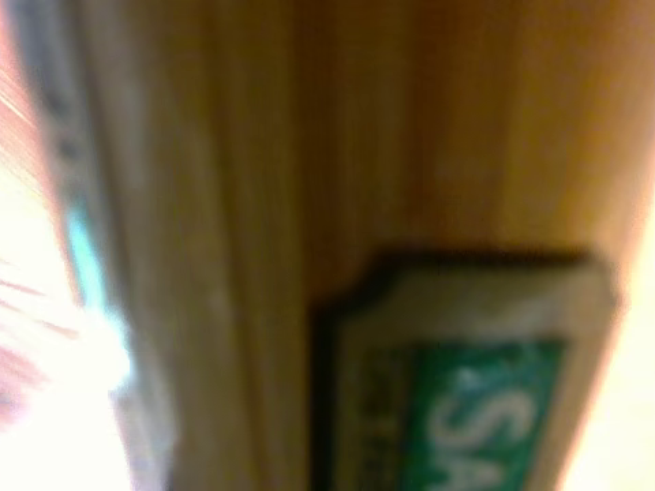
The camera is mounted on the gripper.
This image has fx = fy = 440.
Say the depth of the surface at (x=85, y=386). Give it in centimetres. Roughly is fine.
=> 32 cm
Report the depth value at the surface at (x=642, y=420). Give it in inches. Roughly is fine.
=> 16 in
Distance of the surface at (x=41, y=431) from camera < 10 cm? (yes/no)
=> no
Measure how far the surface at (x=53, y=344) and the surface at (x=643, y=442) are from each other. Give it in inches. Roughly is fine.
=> 21 in
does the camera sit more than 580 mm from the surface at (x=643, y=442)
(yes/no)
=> no
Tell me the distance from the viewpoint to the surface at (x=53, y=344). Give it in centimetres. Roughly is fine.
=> 32 cm
